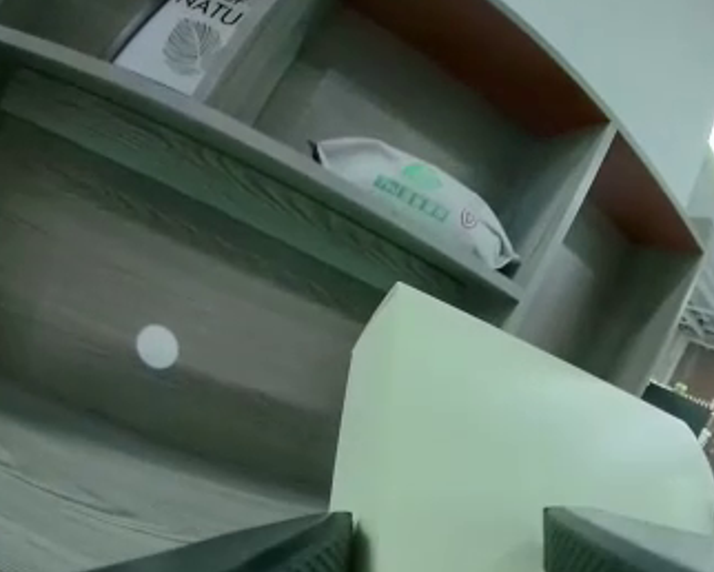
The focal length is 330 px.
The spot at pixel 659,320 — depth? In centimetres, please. Approximately 34.3 cm.
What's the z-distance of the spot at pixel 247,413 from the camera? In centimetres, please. That's 39.2 cm.
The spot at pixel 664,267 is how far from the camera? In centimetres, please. About 36.8 cm from the camera.
